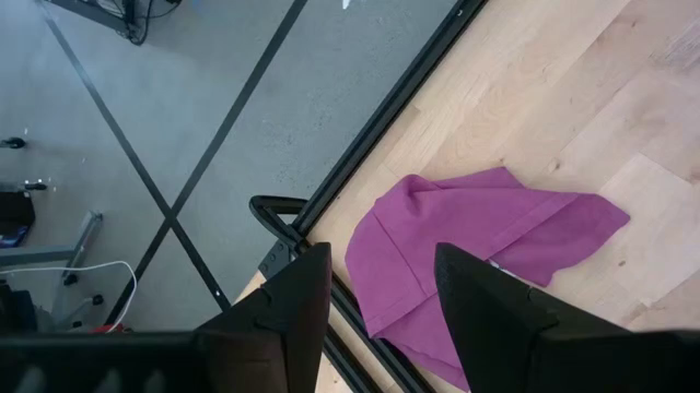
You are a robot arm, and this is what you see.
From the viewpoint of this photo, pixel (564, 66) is 13 in away.
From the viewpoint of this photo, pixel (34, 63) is 118 in away.
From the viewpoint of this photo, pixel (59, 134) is 107 in away.
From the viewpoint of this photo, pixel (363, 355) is 17 in away.
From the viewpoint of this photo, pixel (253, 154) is 66 in away.
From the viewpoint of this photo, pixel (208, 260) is 72 in away.
